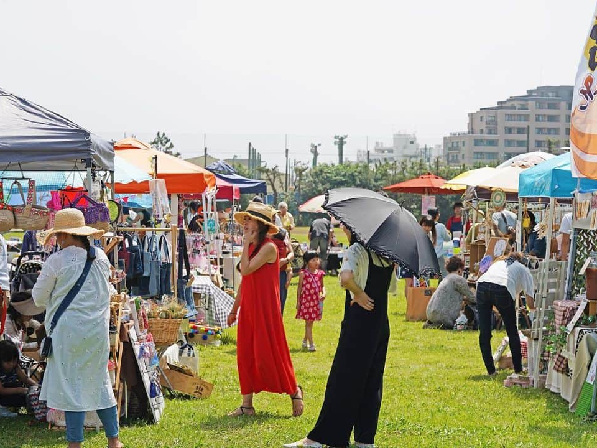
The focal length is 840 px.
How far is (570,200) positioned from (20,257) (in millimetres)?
7154

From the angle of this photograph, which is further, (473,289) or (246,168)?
(246,168)

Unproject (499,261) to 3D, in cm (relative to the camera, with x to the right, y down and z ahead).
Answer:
(233, 43, 973)

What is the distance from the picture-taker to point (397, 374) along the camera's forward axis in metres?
9.73

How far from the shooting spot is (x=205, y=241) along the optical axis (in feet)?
46.4

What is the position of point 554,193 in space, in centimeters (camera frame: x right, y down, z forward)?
(257, -30, 846)

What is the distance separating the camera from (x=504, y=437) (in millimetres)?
6777

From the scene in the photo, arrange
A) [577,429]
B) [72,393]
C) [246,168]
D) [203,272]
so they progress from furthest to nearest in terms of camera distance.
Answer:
1. [246,168]
2. [203,272]
3. [577,429]
4. [72,393]

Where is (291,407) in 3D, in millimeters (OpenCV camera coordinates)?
(-65, 1675, 7703)

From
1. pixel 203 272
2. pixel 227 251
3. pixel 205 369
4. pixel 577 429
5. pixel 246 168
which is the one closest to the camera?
pixel 577 429

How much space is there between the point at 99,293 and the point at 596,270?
4.42 meters

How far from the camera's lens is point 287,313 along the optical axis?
49.4 feet

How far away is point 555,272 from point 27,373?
5283 mm

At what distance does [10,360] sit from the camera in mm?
7043

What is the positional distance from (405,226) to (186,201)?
20.7 metres

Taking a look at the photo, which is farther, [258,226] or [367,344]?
[258,226]

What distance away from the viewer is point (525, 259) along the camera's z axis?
9.49 meters

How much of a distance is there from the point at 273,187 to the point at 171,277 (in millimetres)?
38929

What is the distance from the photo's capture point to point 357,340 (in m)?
5.89

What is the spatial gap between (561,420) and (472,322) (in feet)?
19.1

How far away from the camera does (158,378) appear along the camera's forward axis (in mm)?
7367

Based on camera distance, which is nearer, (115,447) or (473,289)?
(115,447)

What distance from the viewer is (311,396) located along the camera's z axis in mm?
8367
